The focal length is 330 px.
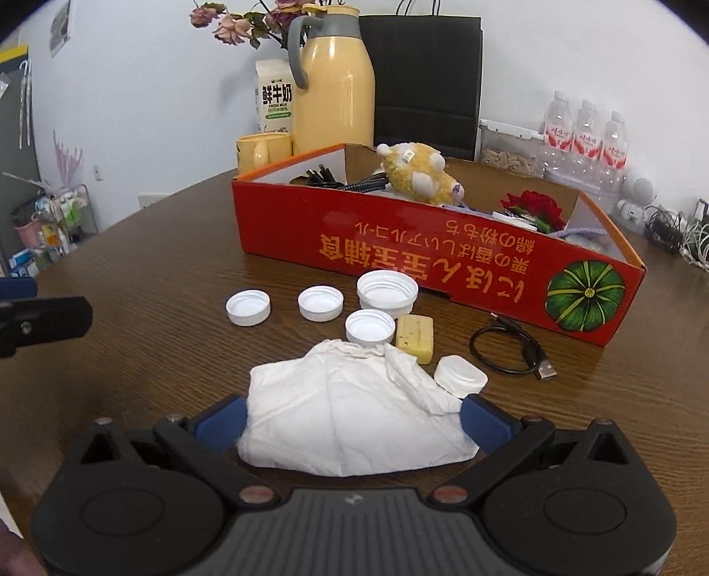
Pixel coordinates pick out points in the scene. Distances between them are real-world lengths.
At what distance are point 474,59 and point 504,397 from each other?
54.7 centimetres

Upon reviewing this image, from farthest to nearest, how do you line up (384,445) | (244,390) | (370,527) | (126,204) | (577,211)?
(126,204) > (577,211) > (244,390) > (384,445) > (370,527)

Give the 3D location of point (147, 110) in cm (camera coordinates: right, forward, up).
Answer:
(-73.9, 82.0, 75.0)

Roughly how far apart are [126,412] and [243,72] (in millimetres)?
893

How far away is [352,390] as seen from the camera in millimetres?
127

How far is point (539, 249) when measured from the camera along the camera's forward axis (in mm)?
181

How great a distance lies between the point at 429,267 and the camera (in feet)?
0.737

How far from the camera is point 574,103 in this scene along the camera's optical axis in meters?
0.433

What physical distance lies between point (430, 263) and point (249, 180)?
0.570 feet

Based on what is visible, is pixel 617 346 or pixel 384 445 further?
pixel 617 346

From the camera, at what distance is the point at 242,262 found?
0.280 meters

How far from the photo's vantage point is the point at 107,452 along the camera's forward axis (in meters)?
0.066

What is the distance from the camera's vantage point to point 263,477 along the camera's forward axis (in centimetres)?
12.0

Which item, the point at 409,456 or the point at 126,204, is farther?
the point at 126,204

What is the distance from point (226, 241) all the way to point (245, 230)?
0.056m

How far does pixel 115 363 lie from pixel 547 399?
0.900 feet

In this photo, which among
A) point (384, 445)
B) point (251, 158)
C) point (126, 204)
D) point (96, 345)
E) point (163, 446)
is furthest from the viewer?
point (126, 204)

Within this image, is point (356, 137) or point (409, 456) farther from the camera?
point (356, 137)

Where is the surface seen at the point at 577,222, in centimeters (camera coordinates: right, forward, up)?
(26.2, 31.1, 11.5)

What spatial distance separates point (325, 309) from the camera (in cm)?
21.4

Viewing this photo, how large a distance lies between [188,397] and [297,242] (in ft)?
0.491

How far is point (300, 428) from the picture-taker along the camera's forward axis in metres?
0.117

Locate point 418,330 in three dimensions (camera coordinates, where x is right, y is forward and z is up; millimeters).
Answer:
(38, 193, -6)
